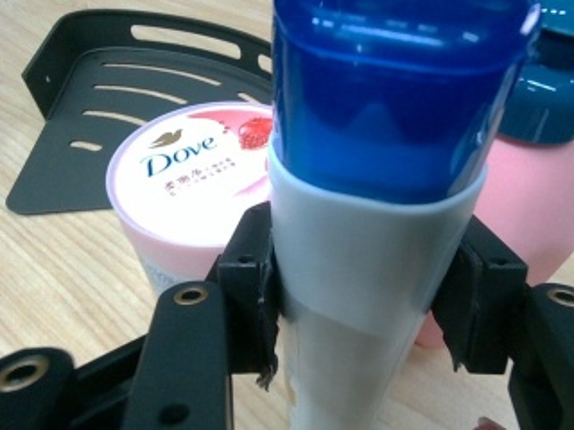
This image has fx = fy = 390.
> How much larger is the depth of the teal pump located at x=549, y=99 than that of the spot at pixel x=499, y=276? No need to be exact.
36 millimetres
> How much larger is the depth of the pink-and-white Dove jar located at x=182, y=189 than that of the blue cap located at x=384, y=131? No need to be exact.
107 millimetres
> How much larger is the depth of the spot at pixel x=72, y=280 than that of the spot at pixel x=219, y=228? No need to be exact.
68 millimetres
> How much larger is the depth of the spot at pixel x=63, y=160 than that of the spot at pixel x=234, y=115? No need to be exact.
81 millimetres
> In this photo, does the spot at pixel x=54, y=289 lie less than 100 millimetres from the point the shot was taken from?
no
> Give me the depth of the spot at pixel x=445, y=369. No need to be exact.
179 millimetres
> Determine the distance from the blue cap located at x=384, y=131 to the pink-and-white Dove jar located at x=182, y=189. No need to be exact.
121 millimetres
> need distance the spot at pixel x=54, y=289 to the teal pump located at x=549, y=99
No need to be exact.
233 millimetres
